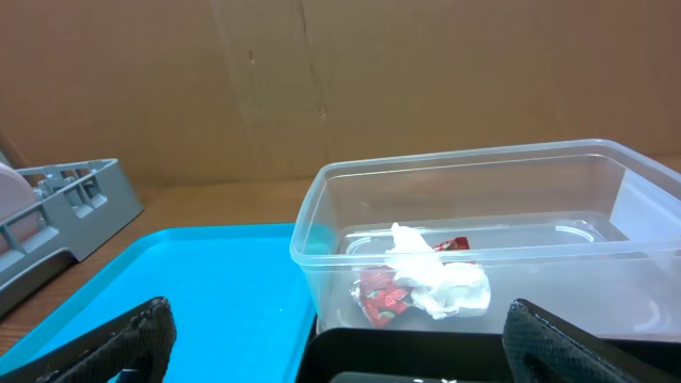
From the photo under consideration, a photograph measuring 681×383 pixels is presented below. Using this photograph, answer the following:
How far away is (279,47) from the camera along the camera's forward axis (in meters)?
0.557

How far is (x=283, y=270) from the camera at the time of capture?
16.28 inches

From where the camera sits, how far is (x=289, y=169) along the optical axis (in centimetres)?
66.0

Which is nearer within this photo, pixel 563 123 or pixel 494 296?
pixel 494 296

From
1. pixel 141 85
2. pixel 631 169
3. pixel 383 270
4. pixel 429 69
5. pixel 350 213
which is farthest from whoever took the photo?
pixel 141 85

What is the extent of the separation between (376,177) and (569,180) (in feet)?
0.705

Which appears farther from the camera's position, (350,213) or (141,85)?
(141,85)

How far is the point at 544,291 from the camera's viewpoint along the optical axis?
25.2 cm

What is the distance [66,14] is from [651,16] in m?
0.912

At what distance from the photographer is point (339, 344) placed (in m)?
0.273

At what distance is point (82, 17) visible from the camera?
0.595m

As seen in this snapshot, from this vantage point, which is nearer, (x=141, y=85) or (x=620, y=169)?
(x=620, y=169)

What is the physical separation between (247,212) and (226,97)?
0.213m

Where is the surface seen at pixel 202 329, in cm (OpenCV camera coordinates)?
(-14.0, 13.9, 34.8)

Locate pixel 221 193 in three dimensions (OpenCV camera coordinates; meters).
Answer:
(-0.227, 0.004, 0.659)

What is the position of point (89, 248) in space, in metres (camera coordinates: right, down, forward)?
(-0.383, 0.086, 0.520)

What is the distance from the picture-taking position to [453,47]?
51.3 cm

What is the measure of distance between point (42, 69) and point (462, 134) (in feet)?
2.628

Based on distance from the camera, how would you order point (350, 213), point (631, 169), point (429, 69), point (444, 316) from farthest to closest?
point (429, 69)
point (350, 213)
point (631, 169)
point (444, 316)

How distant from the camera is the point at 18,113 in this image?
0.725m

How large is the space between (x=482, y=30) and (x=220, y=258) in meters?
0.487

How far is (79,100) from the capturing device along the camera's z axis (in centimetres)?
67.9

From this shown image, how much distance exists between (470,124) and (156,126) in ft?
1.908
